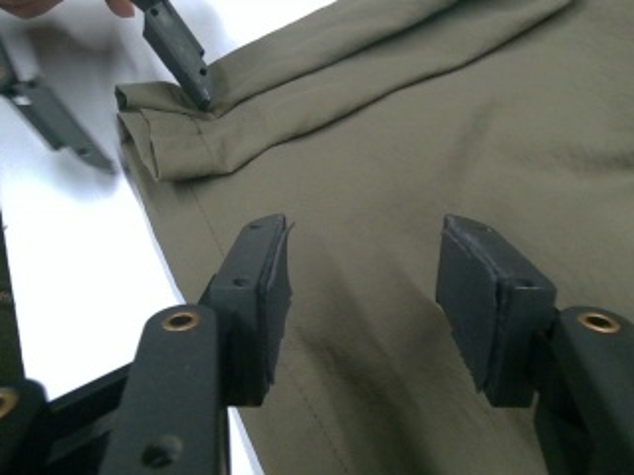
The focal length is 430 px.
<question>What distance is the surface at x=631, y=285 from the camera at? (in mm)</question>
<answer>It's about 116 millimeters away.</answer>
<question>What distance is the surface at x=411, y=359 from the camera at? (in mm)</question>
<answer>It's about 114 millimeters away.</answer>
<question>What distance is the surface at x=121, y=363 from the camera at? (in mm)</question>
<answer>It's about 137 millimeters away.</answer>
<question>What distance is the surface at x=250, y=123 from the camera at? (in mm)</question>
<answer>It's about 180 millimeters away.</answer>
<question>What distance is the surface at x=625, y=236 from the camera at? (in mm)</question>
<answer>It's about 128 millimeters away.</answer>
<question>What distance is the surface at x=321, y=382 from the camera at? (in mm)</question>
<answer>It's about 115 millimeters away.</answer>
